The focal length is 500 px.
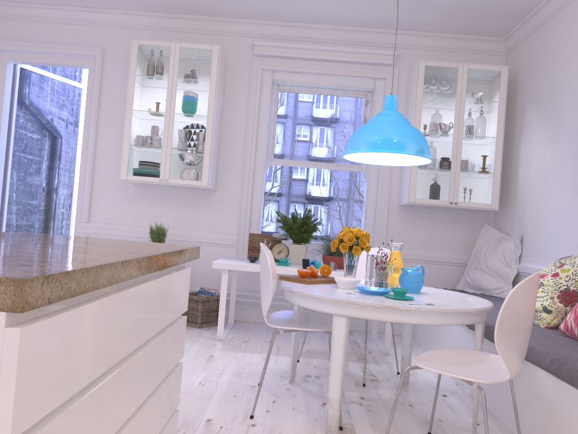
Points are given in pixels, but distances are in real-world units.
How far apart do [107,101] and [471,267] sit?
387 centimetres

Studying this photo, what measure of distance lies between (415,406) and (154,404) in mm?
1873

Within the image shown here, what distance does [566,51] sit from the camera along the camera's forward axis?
3753 millimetres

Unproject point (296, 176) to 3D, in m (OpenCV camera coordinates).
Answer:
(0.12, -0.67, 8.28)

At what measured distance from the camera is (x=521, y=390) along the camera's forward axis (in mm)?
2457

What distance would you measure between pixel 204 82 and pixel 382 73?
1.74m

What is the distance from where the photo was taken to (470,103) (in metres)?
4.51

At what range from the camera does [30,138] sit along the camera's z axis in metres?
5.44

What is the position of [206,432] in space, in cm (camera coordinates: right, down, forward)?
(-37, 96, 222)

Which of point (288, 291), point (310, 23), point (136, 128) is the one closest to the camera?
point (288, 291)

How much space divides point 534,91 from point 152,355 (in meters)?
4.07

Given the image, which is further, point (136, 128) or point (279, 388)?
point (136, 128)

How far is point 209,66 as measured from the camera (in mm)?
4563

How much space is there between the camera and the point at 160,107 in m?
4.57

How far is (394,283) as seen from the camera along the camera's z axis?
9.65ft

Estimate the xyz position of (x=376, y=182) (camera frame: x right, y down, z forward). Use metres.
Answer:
(0.87, -0.34, 4.94)

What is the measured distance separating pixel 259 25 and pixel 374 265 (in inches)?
118

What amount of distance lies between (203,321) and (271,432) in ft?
7.24

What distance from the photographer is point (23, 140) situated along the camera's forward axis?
5370 millimetres

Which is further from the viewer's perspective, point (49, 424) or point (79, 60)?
point (79, 60)

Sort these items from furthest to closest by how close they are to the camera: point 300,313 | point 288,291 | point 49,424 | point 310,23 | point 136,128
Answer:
point 310,23
point 136,128
point 300,313
point 288,291
point 49,424

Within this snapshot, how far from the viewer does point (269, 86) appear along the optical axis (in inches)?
196

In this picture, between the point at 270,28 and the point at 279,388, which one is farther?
the point at 270,28
